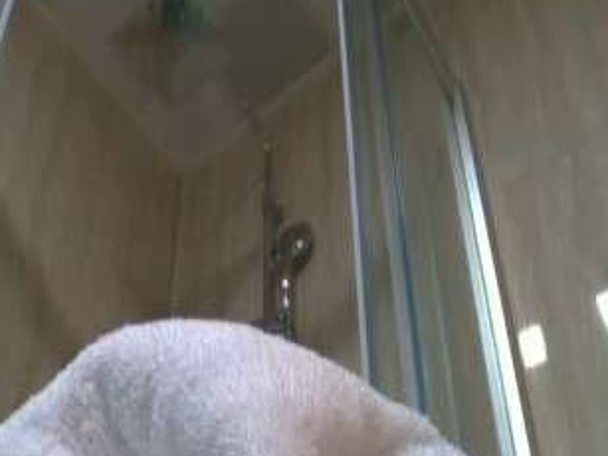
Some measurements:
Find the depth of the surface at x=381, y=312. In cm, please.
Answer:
76.6 centimeters
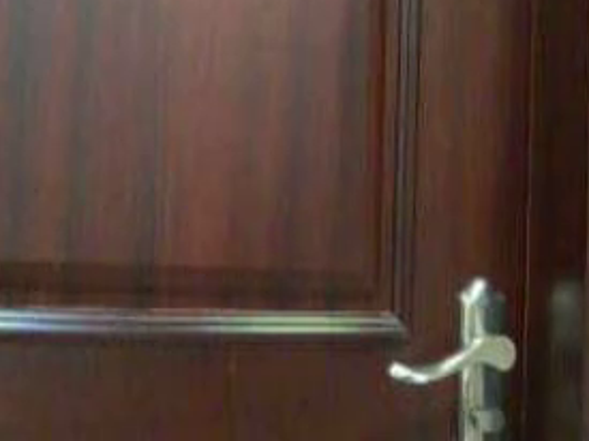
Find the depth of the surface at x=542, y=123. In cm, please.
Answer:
62.9 centimeters
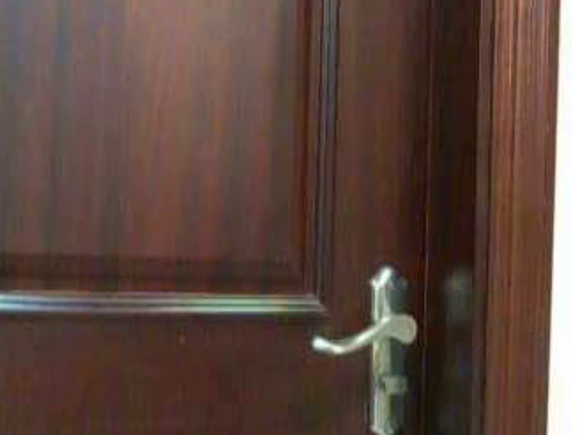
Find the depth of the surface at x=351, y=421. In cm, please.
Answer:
63.7 centimeters
